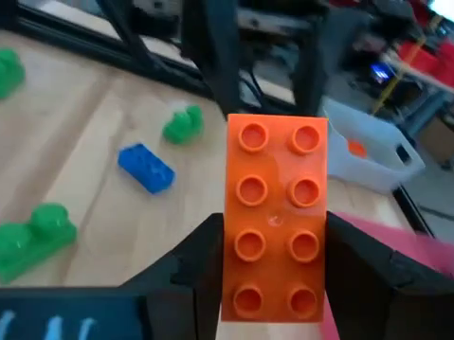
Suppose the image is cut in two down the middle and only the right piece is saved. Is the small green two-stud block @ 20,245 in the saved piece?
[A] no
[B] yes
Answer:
A
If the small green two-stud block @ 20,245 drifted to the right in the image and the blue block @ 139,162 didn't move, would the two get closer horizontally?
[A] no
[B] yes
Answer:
B
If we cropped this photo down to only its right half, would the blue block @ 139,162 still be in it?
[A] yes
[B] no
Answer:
B
